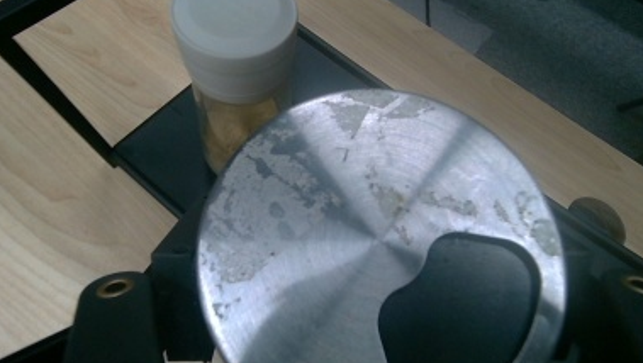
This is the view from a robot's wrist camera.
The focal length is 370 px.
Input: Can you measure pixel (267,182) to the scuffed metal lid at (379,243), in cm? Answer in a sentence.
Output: The real-world distance between pixel (267,182) and the scuffed metal lid at (379,243) is approximately 2.4 cm.
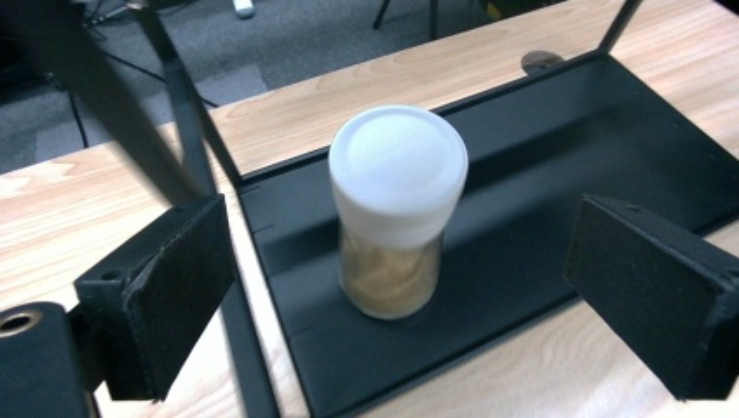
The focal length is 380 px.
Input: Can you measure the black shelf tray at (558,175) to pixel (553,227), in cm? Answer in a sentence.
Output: The real-world distance between the black shelf tray at (558,175) and pixel (553,227) is approximately 5.7 cm.
